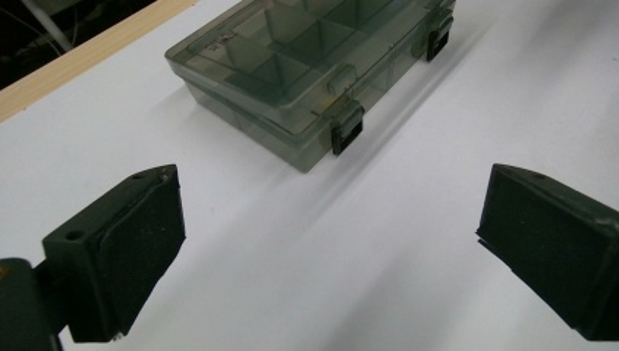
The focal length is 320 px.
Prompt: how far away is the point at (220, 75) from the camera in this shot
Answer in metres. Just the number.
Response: 0.209

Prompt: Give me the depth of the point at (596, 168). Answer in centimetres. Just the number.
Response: 19.0

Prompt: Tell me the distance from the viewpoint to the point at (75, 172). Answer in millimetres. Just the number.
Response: 242

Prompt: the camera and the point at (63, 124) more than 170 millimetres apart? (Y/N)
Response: Y.

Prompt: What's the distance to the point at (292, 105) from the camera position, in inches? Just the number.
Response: 6.6

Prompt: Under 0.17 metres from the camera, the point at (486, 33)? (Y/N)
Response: N.

